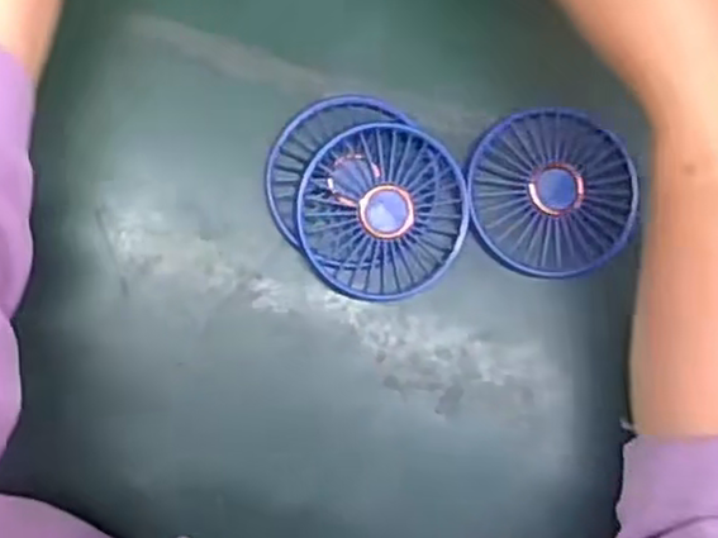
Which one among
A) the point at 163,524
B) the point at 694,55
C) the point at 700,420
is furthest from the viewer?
the point at 163,524

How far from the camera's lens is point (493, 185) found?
18.01 inches

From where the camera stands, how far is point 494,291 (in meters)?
0.46

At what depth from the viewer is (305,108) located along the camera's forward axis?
1.477ft

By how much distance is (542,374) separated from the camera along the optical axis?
46.4cm

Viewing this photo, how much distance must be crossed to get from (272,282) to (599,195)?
171 millimetres

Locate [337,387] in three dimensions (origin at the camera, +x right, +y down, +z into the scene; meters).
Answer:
(-0.011, 0.061, 0.456)

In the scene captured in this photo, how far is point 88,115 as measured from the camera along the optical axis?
441mm

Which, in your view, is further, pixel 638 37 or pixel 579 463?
pixel 579 463

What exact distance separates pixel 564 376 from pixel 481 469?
0.06 metres

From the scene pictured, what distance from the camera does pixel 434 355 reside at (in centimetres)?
46.0

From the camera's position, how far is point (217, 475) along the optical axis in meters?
0.45

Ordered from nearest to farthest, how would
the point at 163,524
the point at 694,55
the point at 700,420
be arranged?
1. the point at 694,55
2. the point at 700,420
3. the point at 163,524

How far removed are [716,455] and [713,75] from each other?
0.16 meters

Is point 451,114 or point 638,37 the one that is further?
point 451,114

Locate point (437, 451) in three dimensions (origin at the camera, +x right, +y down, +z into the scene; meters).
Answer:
(0.040, 0.094, 0.462)

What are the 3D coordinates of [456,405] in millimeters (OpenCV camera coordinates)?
(50, 70, 463)

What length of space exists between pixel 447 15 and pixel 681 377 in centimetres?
21.6

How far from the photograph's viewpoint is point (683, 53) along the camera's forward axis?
1.127 feet

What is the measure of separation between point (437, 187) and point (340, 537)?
0.18 metres

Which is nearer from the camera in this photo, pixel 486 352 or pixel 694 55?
pixel 694 55

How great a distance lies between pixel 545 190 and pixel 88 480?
27.5 cm

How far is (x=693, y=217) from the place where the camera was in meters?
0.36
